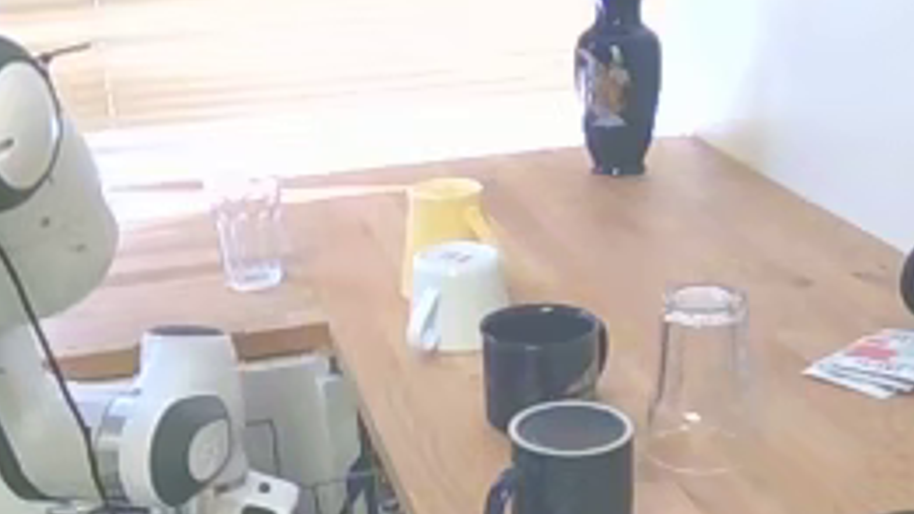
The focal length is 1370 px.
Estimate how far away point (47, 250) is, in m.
0.885
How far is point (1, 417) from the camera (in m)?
1.058
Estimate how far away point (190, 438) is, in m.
1.063
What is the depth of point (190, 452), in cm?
106.5
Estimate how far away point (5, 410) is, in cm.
105.3
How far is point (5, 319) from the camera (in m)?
0.948
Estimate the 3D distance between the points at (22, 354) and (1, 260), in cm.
17.3
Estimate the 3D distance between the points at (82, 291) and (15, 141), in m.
0.217
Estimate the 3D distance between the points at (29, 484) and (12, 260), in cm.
26.3
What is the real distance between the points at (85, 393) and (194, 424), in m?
0.095
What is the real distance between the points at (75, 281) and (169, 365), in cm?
20.3
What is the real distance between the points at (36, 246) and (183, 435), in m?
0.230
